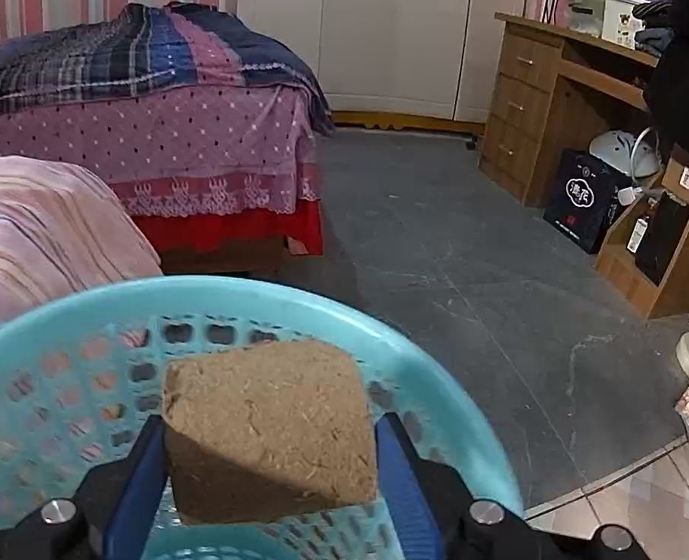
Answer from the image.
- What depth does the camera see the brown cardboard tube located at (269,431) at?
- About 0.113 m.
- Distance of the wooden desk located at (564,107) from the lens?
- About 1.569 m.
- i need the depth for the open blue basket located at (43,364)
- About 0.193 m.
